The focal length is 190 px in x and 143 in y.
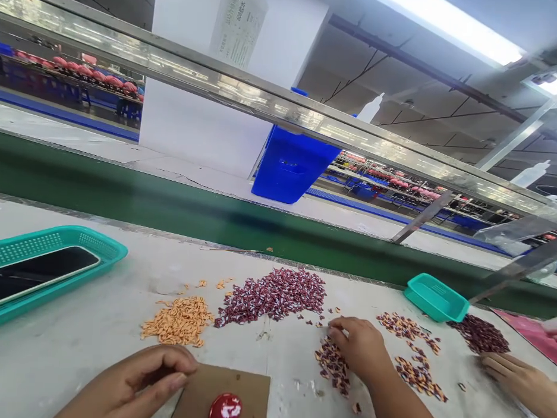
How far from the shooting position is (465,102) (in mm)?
4678

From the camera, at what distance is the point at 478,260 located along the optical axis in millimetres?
1408

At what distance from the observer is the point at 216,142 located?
1038 mm

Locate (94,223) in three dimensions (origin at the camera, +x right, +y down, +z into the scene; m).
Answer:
(-0.445, 0.045, 0.463)

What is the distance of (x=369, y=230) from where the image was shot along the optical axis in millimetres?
1111

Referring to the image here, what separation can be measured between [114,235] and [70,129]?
1.093 m

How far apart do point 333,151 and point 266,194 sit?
42.6 cm

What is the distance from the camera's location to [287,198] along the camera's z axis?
101.1 centimetres

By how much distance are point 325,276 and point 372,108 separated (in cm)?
57.9

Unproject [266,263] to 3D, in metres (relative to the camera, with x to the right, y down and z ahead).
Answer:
(-0.032, 0.200, 0.532)

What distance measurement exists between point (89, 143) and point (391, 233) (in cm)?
171.3

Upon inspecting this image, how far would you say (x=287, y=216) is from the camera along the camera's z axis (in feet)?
2.871

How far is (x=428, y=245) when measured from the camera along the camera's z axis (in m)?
1.272

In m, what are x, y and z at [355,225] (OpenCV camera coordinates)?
(0.452, 0.129, 1.105)

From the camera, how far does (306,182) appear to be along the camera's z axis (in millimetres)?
952

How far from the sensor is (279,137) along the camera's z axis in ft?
2.723
